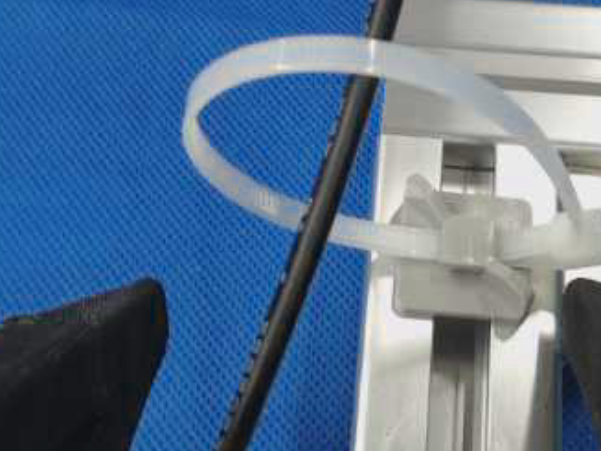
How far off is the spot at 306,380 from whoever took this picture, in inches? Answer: Depth: 7.6 inches.
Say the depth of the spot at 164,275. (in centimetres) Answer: The depth is 20.1 centimetres.
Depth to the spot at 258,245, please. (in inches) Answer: Looks like 8.0 inches.
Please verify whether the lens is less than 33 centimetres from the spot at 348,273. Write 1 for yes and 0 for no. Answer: 1
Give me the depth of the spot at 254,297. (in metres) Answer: 0.200 metres from the camera.
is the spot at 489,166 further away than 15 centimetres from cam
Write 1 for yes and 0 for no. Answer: 1
